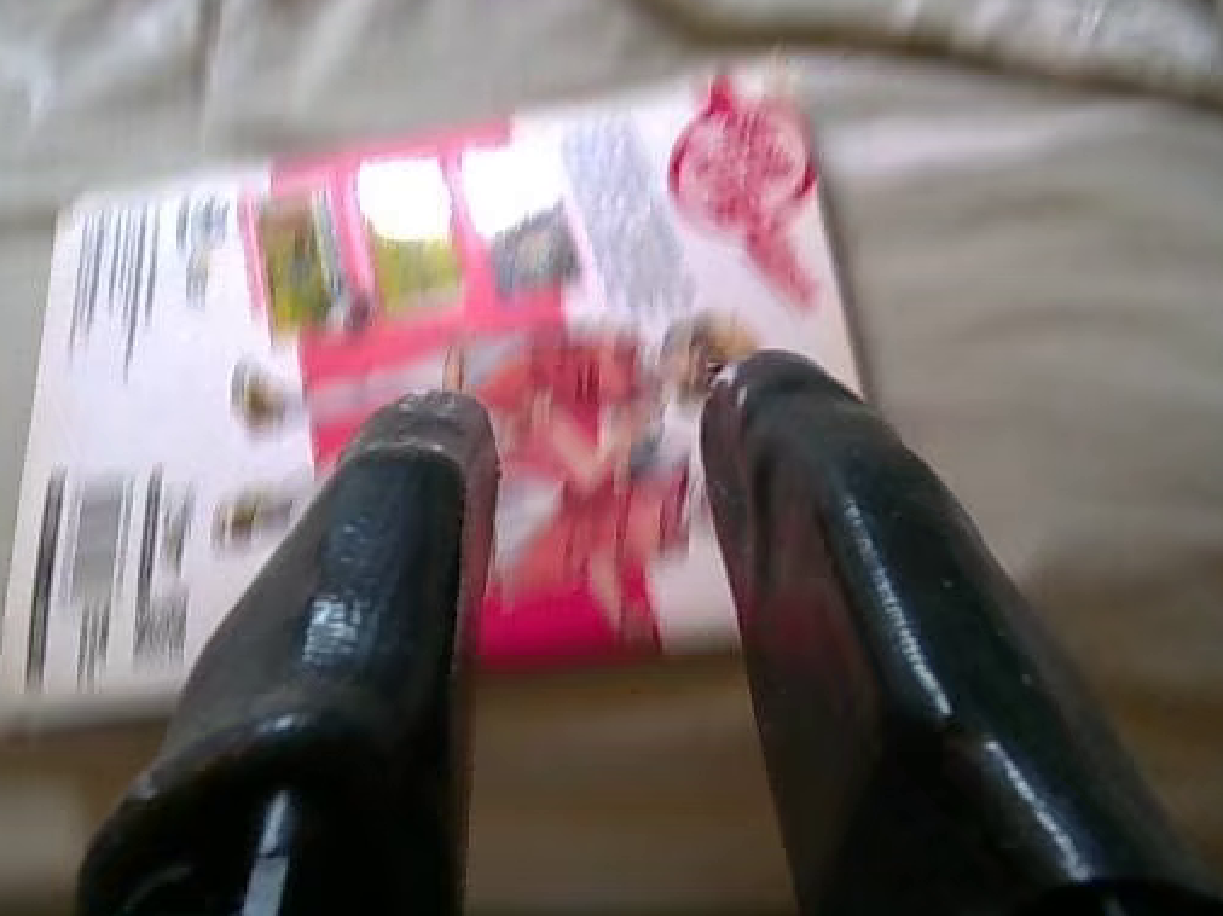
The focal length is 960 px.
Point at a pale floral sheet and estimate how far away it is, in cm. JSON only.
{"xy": [1110, 325], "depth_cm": 21.3}
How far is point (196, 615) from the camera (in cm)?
22.7
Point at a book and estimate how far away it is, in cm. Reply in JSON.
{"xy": [561, 264], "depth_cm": 24.2}
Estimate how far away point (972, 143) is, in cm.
23.5
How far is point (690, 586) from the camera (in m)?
0.21
